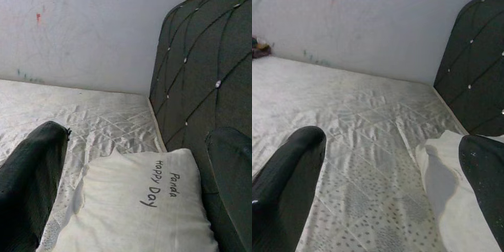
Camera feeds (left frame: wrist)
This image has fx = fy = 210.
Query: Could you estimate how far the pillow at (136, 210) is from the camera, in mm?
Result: 391 mm
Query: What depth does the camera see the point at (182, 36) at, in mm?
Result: 796 mm
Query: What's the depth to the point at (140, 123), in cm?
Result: 102.6 cm
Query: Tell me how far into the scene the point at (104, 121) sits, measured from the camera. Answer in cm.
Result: 99.9 cm
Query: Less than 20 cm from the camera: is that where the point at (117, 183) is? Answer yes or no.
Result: No
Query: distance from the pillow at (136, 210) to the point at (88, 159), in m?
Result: 0.397 m
